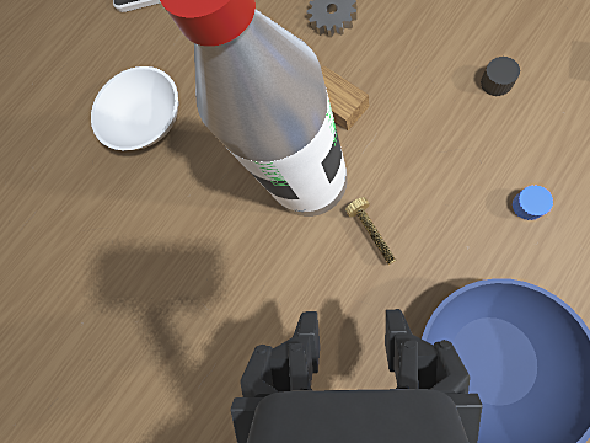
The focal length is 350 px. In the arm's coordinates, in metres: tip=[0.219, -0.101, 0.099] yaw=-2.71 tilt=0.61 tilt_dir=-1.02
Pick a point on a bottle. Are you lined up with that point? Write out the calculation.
Bottle: at (264, 101)
Going straight down, the gripper lands at: (361, 322)
Error right in the picture ≈ -0.029 m
Error up in the picture ≈ 0.098 m
Picture right, in the arm's axes = (cos(yaw), sin(yaw)) = (cos(-2.71), sin(-2.71)) = (-0.908, -0.418)
Picture up, in the arm's axes = (-sin(yaw), cos(yaw)) = (0.418, -0.908)
Move = error right × picture right + error up × picture up = -0.029 × (-0.908, -0.418) + 0.098 × (0.418, -0.908) = (0.067, -0.077) m
Target = tip + move = (0.219, -0.101) + (0.067, -0.077) = (0.286, -0.178) m
Length of the move = √(0.067² + (-0.077)²) = 0.102 m
Lined up (within 0.02 m)? 0.102 ≥ 0.02, so no
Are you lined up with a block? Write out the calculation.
Block: at (344, 99)
Going straight down, the gripper lands at: (361, 322)
Error right in the picture ≈ -0.004 m
Error up in the picture ≈ 0.182 m
Picture right, in the arm's axes = (cos(yaw), sin(yaw)) = (cos(-2.71), sin(-2.71)) = (-0.908, -0.418)
Picture up, in the arm's axes = (-sin(yaw), cos(yaw)) = (0.418, -0.908)
Move = error right × picture right + error up × picture up = -0.004 × (-0.908, -0.418) + 0.182 × (0.418, -0.908) = (0.080, -0.164) m
Target = tip + move = (0.219, -0.101) + (0.080, -0.164) = (0.299, -0.265) m
Length of the move = √(0.080² + (-0.164)²) = 0.182 m
Lined up (within 0.02 m)? 0.182 ≥ 0.02, so no
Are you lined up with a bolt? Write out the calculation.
Bolt: at (370, 227)
Going straight down, the gripper lands at: (361, 322)
Error right in the picture ≈ 0.011 m
Error up in the picture ≈ 0.072 m
Picture right, in the arm's axes = (cos(yaw), sin(yaw)) = (cos(-2.71), sin(-2.71)) = (-0.908, -0.418)
Picture up, in the arm's axes = (-sin(yaw), cos(yaw)) = (0.418, -0.908)
Move = error right × picture right + error up × picture up = 0.011 × (-0.908, -0.418) + 0.072 × (0.418, -0.908) = (0.020, -0.070) m
Target = tip + move = (0.219, -0.101) + (0.020, -0.070) = (0.239, -0.171) m
Length of the move = √(0.020² + (-0.070)²) = 0.073 m
Lined up (within 0.02 m)? 0.073 ≥ 0.02, so no
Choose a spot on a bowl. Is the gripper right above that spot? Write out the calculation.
Bowl: at (524, 361)
Going straight down, the gripper lands at: (361, 322)
Error right in the picture ≈ 0.113 m
Error up in the picture ≈ -0.028 m
Picture right, in the arm's axes = (cos(yaw), sin(yaw)) = (cos(-2.71), sin(-2.71)) = (-0.908, -0.418)
Picture up, in the arm's axes = (-sin(yaw), cos(yaw)) = (0.418, -0.908)
Move = error right × picture right + error up × picture up = 0.113 × (-0.908, -0.418) + (-0.028) × (0.418, -0.908) = (-0.114, -0.022) m
Target = tip + move = (0.219, -0.101) + (-0.114, -0.022) = (0.105, -0.123) m
Length of the move = √((-0.114)² + (-0.022)²) = 0.116 m
Lined up (within 0.02 m)? 0.116 ≥ 0.02, so no
